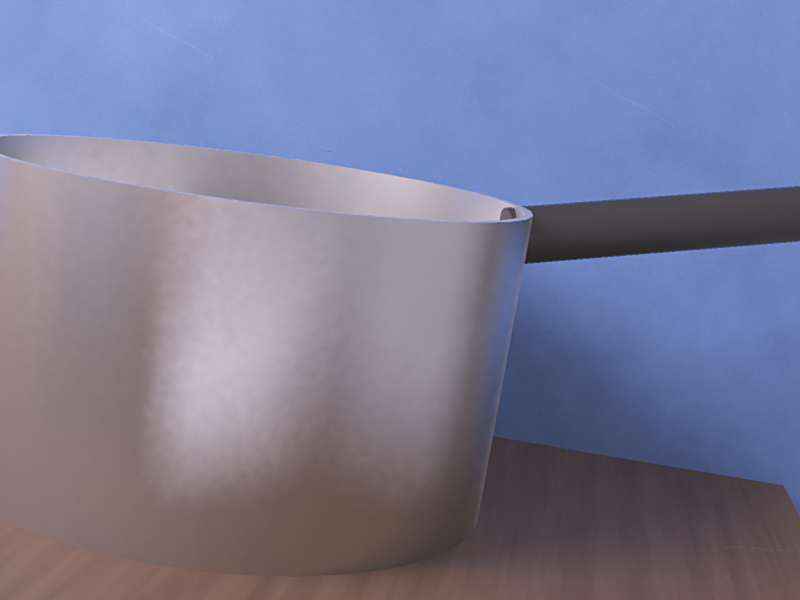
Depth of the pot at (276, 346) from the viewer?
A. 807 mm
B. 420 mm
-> B
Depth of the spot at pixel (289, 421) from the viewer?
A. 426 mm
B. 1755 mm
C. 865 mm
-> A
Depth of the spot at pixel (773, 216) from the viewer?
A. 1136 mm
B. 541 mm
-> B
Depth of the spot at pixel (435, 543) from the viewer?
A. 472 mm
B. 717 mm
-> A
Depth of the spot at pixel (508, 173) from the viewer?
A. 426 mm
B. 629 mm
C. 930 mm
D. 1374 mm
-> B
